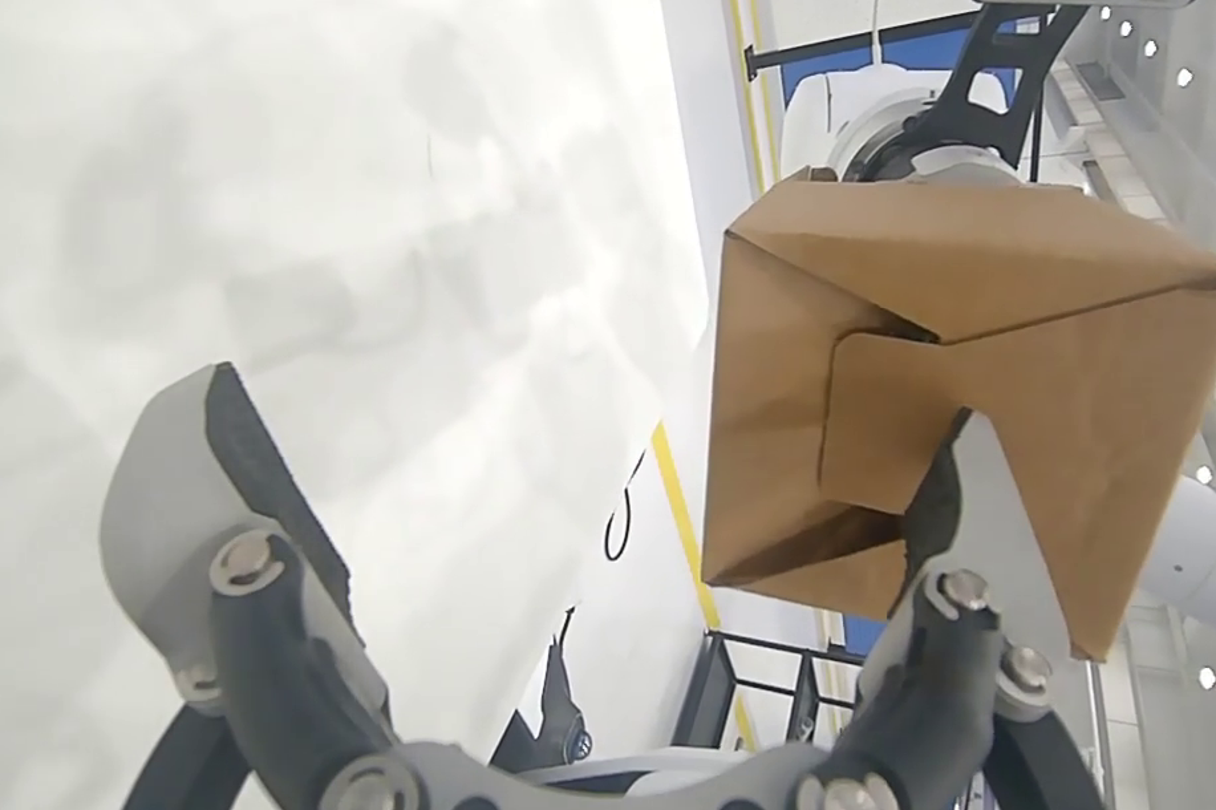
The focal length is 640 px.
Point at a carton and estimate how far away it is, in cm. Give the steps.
Pixel: (998, 335)
Opposite edges: (716, 354), (1189, 444)
Apparent size = √((1189 - 716)² + (444 - 354)²) = 481 px
Real size ≈ 8.9 cm
Depth = focal length × real size / apparent size = 640 × 8.9 / 481 = 11.8 cm
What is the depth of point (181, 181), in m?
0.20
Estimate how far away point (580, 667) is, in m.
1.67
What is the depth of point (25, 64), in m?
0.16
